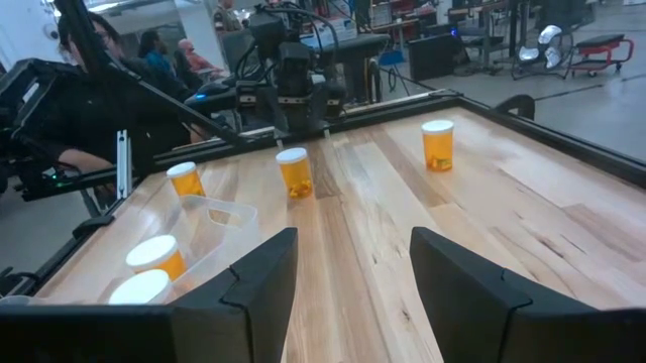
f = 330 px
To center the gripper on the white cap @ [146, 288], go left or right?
left

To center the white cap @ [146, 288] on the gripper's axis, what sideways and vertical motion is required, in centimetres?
15 left, 11 down

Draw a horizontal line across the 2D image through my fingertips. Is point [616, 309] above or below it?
below

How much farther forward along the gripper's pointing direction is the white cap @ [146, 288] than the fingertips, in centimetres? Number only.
11

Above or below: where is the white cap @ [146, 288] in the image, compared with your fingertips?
below

